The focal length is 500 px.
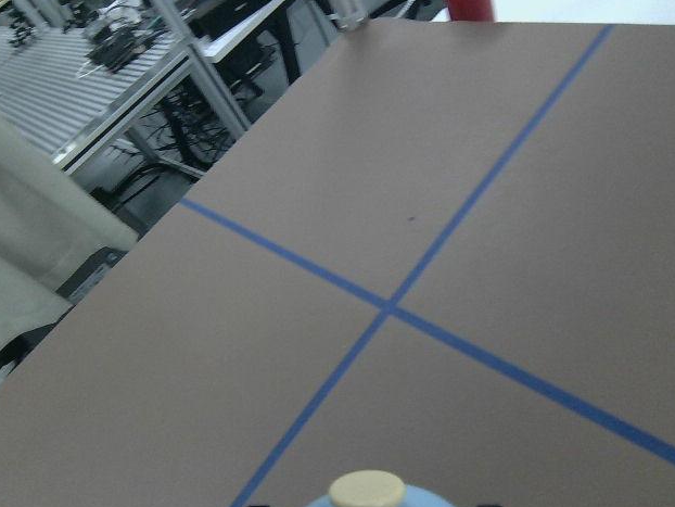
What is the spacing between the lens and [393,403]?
1.305 feet

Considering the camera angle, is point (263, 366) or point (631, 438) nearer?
point (631, 438)

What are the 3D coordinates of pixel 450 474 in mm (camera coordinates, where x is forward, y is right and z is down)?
(350, 79, 154)

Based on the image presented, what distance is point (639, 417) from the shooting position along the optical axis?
324mm

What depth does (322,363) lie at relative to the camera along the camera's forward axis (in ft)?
1.465

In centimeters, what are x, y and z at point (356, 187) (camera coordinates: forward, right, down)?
(56.4, 2.1, -7.4)

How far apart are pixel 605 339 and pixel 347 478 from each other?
279mm

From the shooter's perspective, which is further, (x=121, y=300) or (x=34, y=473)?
(x=121, y=300)

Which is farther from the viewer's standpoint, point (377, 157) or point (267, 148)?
point (267, 148)

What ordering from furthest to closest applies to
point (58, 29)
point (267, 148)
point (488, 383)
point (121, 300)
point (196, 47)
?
point (58, 29) > point (196, 47) > point (267, 148) > point (121, 300) > point (488, 383)

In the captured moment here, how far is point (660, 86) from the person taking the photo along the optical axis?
47.3 cm

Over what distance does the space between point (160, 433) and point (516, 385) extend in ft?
1.065

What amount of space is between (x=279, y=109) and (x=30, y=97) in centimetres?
98.4

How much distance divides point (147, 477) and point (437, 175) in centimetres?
40.1

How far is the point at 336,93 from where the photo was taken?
692 mm

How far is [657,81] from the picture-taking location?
478 millimetres

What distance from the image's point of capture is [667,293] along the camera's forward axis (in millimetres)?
361

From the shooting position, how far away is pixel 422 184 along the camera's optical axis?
525 mm

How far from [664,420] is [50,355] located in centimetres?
63.0

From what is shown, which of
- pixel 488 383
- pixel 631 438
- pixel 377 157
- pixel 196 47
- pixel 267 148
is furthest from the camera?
pixel 196 47

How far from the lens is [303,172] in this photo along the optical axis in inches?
24.40

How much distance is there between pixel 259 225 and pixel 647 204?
391 mm

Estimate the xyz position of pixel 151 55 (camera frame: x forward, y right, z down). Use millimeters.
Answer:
(1174, -434, -461)
